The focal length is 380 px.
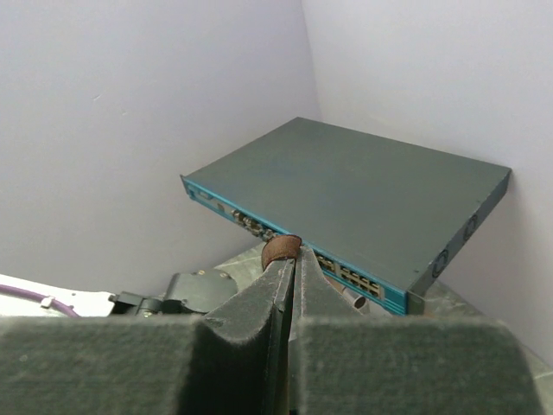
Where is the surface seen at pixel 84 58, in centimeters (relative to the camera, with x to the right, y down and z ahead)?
(-33.0, -25.8, 67.5)

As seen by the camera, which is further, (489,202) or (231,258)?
(231,258)

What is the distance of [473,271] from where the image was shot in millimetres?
659

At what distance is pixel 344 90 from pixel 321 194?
1.153 feet

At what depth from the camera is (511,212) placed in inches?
20.97

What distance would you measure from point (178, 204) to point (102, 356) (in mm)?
858

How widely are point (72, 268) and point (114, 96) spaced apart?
1.226 feet

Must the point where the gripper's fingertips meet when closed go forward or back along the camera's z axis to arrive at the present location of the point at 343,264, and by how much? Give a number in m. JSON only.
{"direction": "forward", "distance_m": 0.282}

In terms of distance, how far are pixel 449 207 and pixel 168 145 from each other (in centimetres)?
57.3

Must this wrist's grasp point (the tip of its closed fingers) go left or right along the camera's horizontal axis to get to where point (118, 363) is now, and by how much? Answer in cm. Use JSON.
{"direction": "left", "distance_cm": 2.2}

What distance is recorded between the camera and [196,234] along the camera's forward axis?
3.020 ft

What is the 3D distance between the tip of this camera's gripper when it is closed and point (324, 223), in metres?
0.35

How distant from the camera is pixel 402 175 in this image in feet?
1.79

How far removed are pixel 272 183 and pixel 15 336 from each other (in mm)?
571

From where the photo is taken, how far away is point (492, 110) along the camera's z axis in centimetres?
49.6

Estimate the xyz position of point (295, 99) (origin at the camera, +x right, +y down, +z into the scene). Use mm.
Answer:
(45, -254, 885)

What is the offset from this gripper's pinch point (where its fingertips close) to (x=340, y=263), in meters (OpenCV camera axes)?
(0.067, 0.047, 0.287)

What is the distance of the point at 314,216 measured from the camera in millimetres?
511

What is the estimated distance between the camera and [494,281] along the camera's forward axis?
0.62 meters

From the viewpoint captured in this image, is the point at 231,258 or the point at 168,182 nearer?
the point at 168,182

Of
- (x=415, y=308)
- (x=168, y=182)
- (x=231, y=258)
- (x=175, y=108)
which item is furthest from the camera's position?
(x=231, y=258)

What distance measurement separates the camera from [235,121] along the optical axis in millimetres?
843

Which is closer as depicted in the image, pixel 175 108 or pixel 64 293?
pixel 64 293

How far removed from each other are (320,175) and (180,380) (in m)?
0.57

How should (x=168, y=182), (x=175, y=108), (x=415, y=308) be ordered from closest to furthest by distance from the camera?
(x=415, y=308)
(x=175, y=108)
(x=168, y=182)

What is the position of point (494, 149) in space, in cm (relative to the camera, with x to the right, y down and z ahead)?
(31.7, -8.5, 51.6)

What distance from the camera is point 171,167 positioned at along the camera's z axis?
82.4 centimetres
